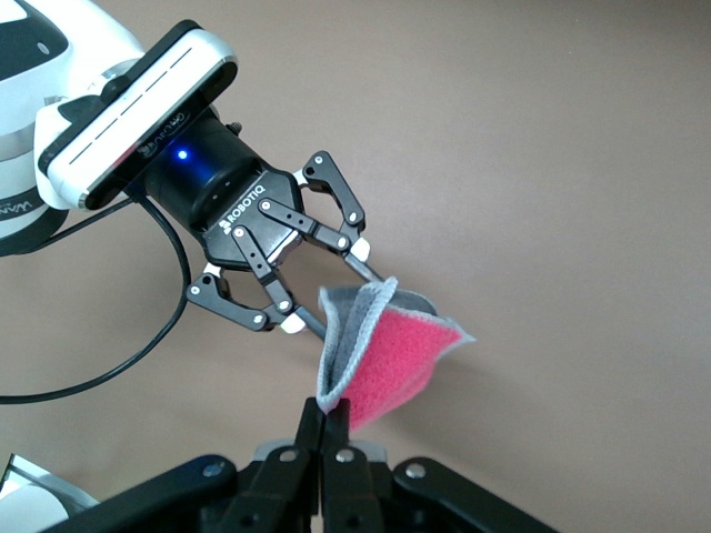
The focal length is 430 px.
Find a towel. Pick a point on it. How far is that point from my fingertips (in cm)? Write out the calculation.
Where the fingertips would meet: at (330, 424), depth ≈ 16.4 cm
Towel: at (383, 350), depth ≈ 18.0 cm
Ahead = object depth - fingertip depth = 18.0 - 16.4 = 1.6 cm
Right of the fingertips ≈ 2.1 cm
Down from the fingertips ≈ -2.5 cm
Total distance = √(ahead² + right² + down²) = √(1.6² + 2.1² + (-2.5)²) = 3.6 cm
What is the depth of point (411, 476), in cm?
10.7
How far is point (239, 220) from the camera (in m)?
0.27
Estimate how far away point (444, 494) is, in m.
0.10
